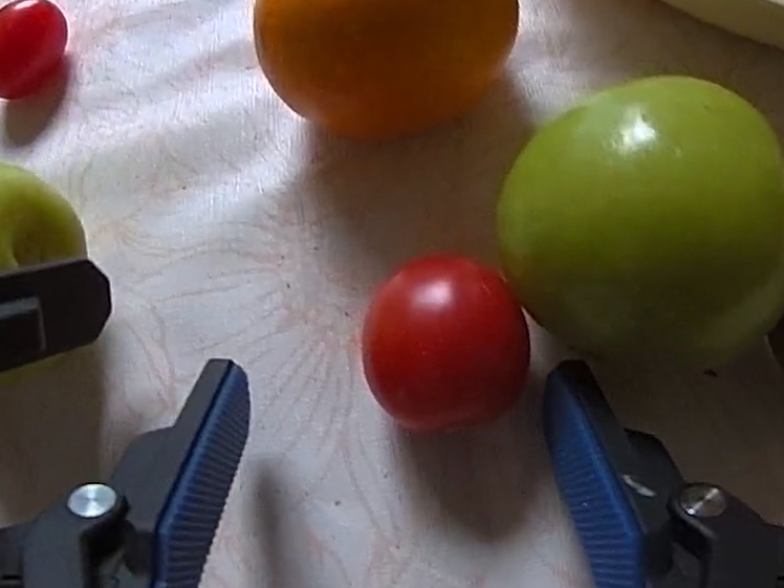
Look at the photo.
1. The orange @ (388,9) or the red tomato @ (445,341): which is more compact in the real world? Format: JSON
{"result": "red tomato"}
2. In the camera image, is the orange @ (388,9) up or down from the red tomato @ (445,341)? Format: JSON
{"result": "up"}
